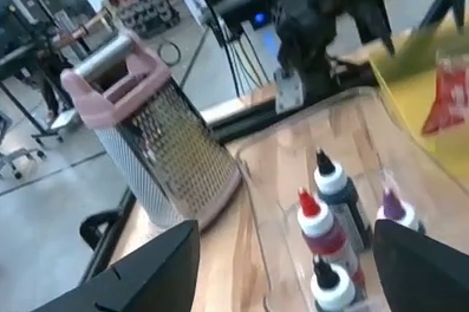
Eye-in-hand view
Q: What vertical correction in the tool frame aligns the tool tip with the bottle near x=325, y=235? (in centimetres)
A: 10.5 cm down
Q: Moving forward 10 cm along where it's aimed, does the hand stay short of the red nozzle cap near x=312, y=209? True or false?
A: true
Q: Would a 10 cm advance of the TCP along its approach vector fall short of the bottle near x=325, y=235? True or false?
A: true
Q: Check whether the red nozzle cap near x=312, y=209 lies right of the TCP. True or false?
A: true
Q: If you want to line up with the bottle near x=325, y=235, is it a left or a right move?
A: right
